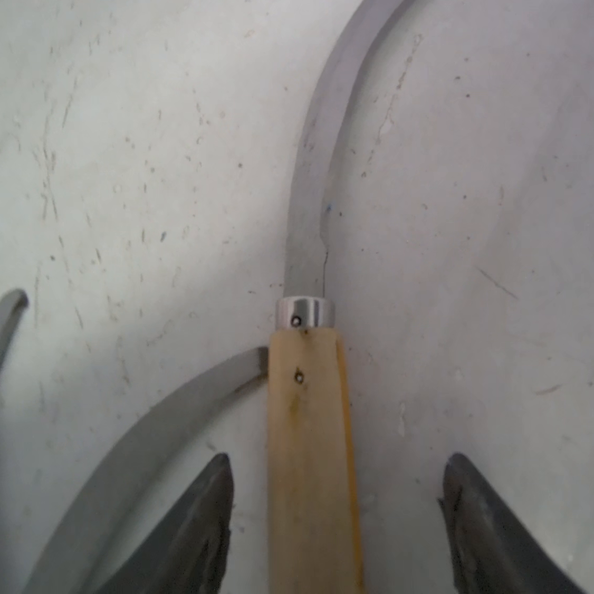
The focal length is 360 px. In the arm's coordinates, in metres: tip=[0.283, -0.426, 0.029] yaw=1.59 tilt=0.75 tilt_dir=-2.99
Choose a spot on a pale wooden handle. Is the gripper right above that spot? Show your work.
Pale wooden handle: pixel (316, 559)
Spot straight below the gripper: (345, 473)
Offset right in the image ≈ -0.005 m
Offset up in the image ≈ -0.014 m
Image right, in the arm's axes = (cos(yaw), sin(yaw)) = (cos(1.59), sin(1.59)) = (-0.019, 1.000)
Image up, in the arm's axes = (-sin(yaw), cos(yaw)) = (-1.000, -0.019)
Move = offset right · image right + offset up · image up = -0.005 · (-0.019, 1.000) + (-0.014) · (-1.000, -0.019) = (0.014, -0.005) m
Goal = tip + move = (0.283, -0.426) + (0.014, -0.005) = (0.297, -0.431) m
Distance to move = √(0.014² + (-0.005)²) = 0.015 m
Lined up (within 0.02 m)? 0.015 < 0.02, so yes
